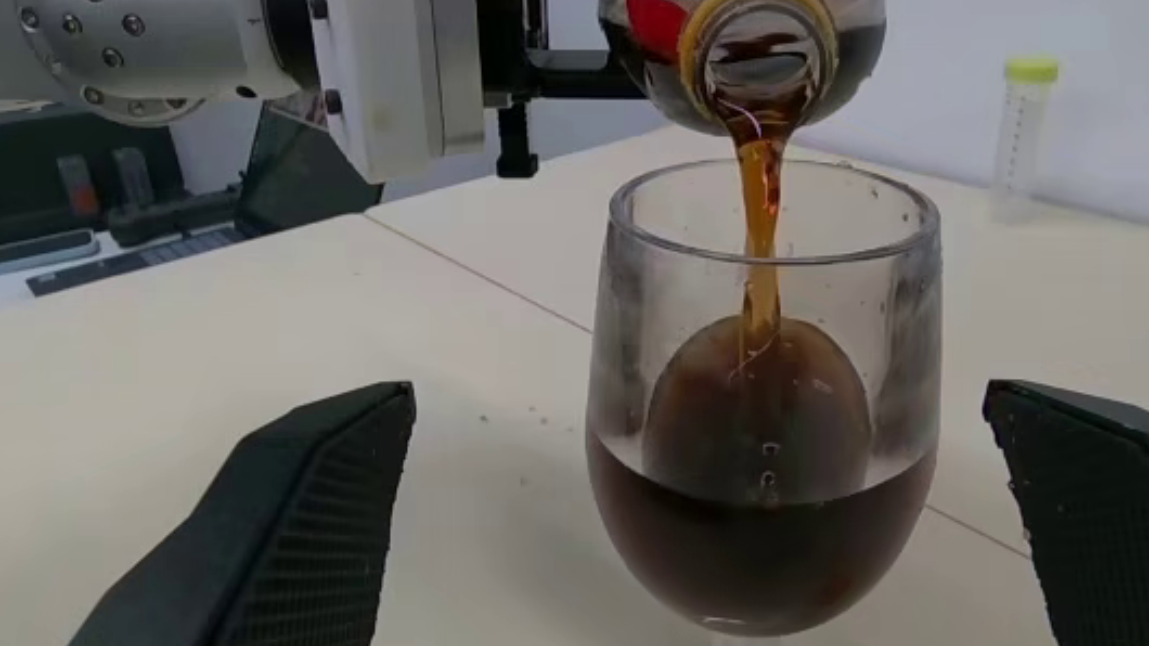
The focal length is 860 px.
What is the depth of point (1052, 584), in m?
0.088
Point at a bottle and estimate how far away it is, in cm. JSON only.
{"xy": [751, 1], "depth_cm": 15.6}
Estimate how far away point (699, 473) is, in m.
0.157
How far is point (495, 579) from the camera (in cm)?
30.4
